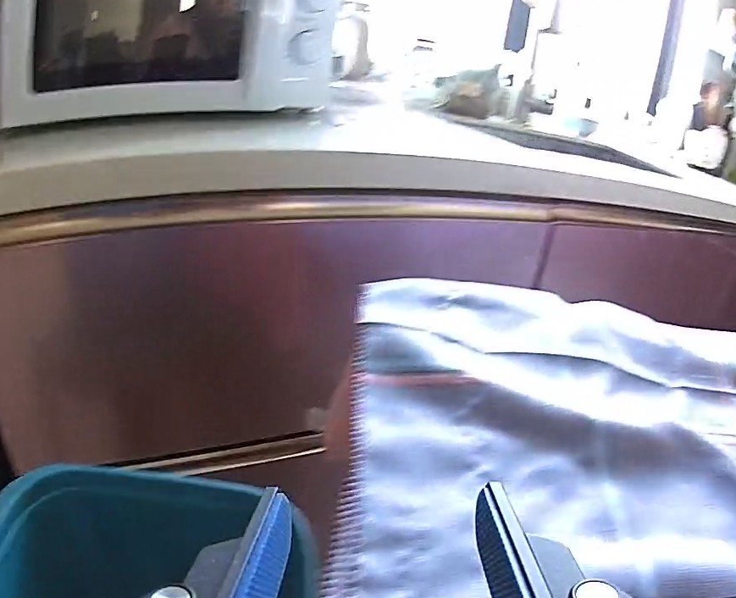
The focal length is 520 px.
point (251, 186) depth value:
49 centimeters.
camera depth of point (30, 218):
41 centimeters.
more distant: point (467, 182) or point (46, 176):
Point (467, 182).
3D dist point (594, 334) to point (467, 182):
28 centimeters.
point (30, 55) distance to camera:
50 centimeters.
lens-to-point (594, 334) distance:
37 centimeters.
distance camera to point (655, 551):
20 centimeters.
